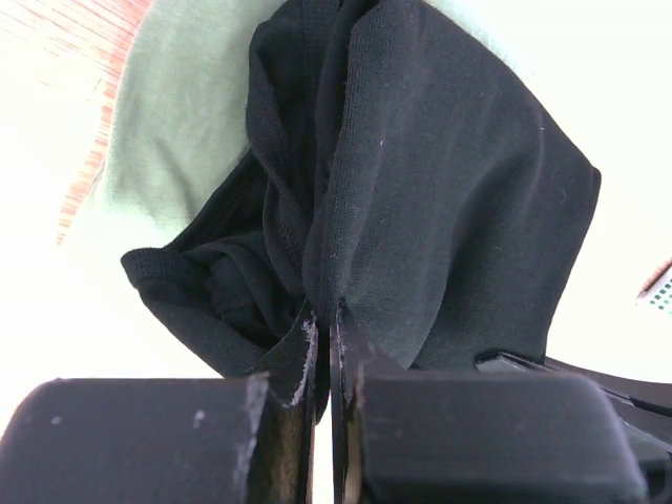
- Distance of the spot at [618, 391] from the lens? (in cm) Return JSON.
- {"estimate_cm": 18.3}
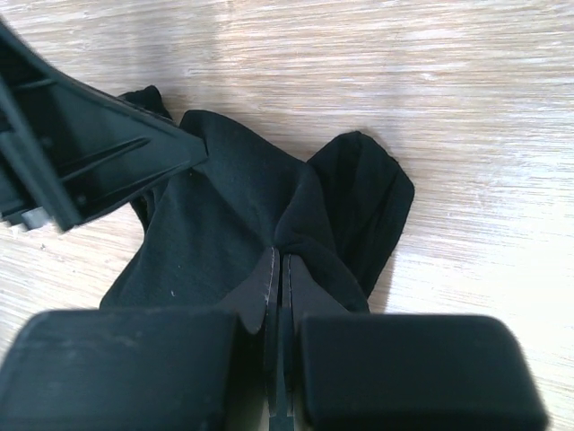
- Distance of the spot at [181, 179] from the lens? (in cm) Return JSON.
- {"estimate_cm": 23.8}
